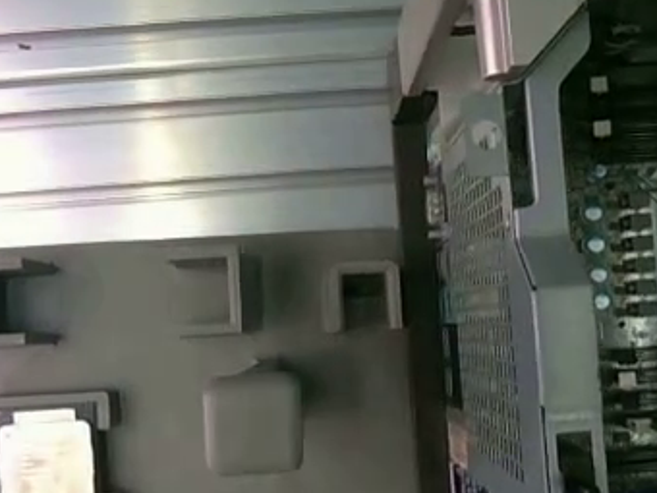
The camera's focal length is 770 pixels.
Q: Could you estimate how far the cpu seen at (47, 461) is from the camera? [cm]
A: 34.4 cm
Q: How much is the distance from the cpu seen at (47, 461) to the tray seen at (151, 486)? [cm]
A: 4.9 cm
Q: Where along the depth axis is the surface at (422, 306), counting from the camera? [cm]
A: 36.0 cm
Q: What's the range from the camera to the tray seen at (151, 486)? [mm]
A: 357 mm
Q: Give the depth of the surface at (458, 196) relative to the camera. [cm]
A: 30.4 cm
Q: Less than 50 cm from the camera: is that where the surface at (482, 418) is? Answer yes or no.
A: yes
